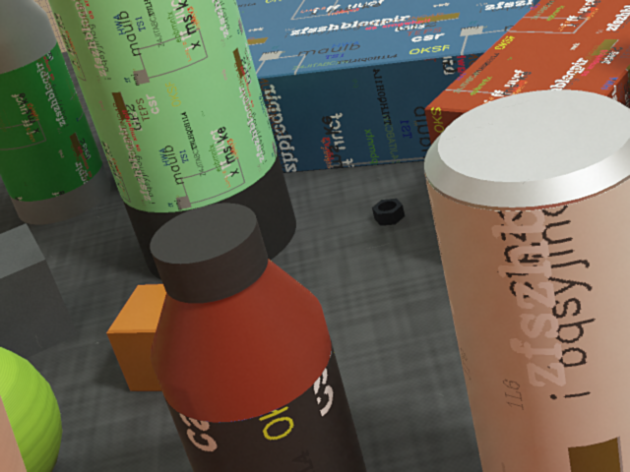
| the point at (238, 326) depth estimate | 28 cm |
| camera range to the bottle @ (245, 353) | 28 cm |
| the nut @ (388, 211) depth | 48 cm |
| measured depth of the point at (194, 75) | 43 cm |
| distance from camera to the point at (428, 389) | 38 cm |
| further back: the point at (274, 254) or the point at (565, 100) | The point at (274, 254) |
| the point at (246, 468) compared to the point at (286, 255), nearer | The point at (246, 468) |
